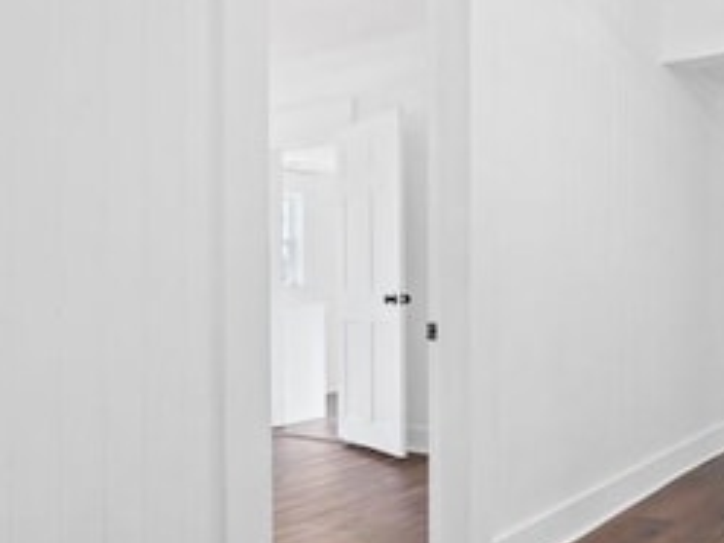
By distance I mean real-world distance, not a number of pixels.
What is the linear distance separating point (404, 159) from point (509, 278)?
7.94 feet

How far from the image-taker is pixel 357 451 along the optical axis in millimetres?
5520

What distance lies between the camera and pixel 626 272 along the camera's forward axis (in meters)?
3.95

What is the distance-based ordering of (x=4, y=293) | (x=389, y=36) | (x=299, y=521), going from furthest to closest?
(x=389, y=36) > (x=299, y=521) > (x=4, y=293)

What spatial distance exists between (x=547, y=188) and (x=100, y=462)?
82.9 inches

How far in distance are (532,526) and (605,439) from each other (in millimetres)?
730

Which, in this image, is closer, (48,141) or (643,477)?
(48,141)

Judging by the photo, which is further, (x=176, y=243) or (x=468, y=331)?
(x=468, y=331)

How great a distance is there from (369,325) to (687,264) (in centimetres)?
203

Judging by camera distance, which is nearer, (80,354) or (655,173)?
(80,354)

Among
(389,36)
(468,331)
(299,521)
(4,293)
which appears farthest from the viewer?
(389,36)

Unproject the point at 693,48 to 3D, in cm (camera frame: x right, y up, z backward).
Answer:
(171, 115, -418)

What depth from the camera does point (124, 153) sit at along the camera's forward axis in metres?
1.97

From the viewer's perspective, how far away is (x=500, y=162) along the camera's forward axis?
314 cm

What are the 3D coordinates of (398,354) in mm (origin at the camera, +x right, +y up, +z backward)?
(255, -512, -5226)

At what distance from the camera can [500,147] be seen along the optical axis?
3137mm

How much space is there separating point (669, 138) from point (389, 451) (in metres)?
2.51

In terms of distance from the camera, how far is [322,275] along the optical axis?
25.1 ft

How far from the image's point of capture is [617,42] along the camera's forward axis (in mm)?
3913

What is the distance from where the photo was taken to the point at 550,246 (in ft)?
11.2

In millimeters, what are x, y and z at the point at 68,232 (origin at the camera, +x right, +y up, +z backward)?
(-575, 77, -1870)

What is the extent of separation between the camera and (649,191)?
4.17 meters

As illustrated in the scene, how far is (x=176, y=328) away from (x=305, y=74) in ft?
15.0
